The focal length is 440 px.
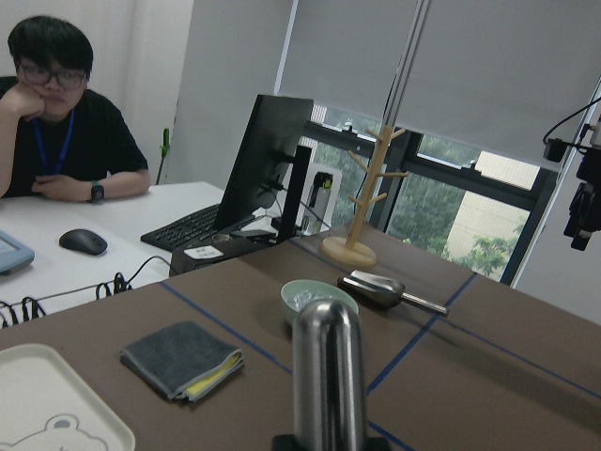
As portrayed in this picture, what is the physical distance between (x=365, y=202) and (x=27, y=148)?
0.96 metres

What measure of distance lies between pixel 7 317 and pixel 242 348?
43.6 cm

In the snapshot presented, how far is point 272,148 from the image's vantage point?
3.590ft

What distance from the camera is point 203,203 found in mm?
1730

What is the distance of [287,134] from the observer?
1.19 m

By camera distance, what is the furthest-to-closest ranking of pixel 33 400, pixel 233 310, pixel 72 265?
pixel 72 265
pixel 233 310
pixel 33 400

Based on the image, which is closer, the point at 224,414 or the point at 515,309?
the point at 224,414

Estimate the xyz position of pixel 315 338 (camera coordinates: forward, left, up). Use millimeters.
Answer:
(128, -4, -32)

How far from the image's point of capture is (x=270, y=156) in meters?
1.11

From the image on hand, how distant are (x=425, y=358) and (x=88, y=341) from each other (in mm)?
568

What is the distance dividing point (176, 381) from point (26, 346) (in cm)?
19.6

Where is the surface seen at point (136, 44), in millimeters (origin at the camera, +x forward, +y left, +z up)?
(2355, 887, 990)

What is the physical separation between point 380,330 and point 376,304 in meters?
0.10

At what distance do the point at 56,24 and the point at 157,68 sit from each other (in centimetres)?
121.0

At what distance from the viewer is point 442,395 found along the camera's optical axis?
2.307ft

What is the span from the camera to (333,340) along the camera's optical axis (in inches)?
5.01

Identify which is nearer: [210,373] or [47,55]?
[210,373]

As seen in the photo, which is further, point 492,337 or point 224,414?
point 492,337

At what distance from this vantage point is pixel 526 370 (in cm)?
85.0

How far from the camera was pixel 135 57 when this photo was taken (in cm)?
237.2

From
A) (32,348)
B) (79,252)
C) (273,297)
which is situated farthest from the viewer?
(79,252)

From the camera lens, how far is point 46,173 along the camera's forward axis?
1299mm

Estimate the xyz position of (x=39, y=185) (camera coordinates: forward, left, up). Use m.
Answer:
(1.286, 0.770, 0.125)
